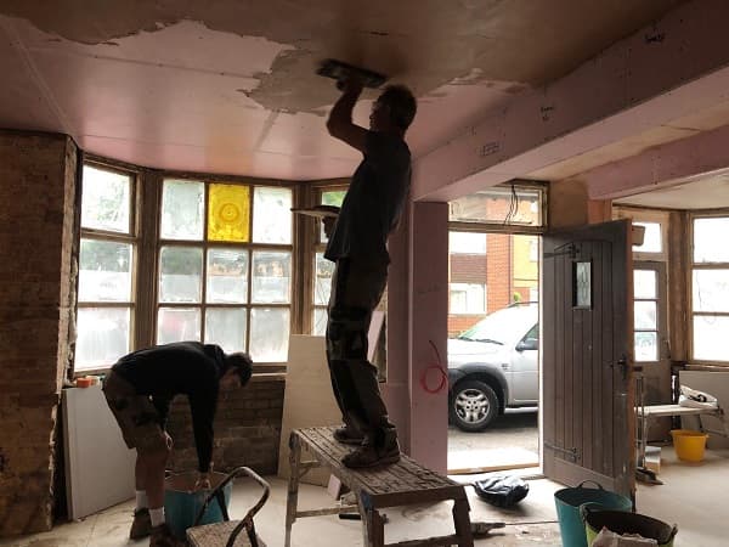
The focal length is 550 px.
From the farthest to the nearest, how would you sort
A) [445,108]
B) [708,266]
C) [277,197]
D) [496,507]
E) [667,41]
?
[708,266] → [277,197] → [496,507] → [445,108] → [667,41]

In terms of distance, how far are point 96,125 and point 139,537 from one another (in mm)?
2430

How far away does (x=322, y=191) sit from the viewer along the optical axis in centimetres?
464

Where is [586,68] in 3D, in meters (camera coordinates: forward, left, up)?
(2.32, -0.93, 0.86)

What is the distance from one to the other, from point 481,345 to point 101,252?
3.93 metres

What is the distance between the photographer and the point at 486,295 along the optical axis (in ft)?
33.7

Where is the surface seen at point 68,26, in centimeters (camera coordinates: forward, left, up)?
(210, 113, 94)

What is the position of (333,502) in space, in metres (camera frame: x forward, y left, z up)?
(3.76, 0.21, -1.56)

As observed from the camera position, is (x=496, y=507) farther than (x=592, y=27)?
Yes

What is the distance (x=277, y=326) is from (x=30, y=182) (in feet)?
6.74

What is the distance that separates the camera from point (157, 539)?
8.93 ft

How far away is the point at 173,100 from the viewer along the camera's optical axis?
2859 millimetres

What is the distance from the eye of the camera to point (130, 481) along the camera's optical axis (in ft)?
12.6

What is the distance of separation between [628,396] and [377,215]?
2.60m

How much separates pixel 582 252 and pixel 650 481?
1.91 metres

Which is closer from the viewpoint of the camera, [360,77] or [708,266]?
[360,77]

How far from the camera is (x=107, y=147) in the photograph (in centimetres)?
377

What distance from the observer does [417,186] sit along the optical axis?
389 centimetres

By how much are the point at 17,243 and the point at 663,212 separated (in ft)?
19.0

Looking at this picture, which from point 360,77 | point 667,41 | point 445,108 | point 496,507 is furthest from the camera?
point 496,507

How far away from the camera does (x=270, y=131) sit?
133 inches

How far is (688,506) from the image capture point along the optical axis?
12.7 feet

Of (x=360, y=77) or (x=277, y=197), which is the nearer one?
(x=360, y=77)
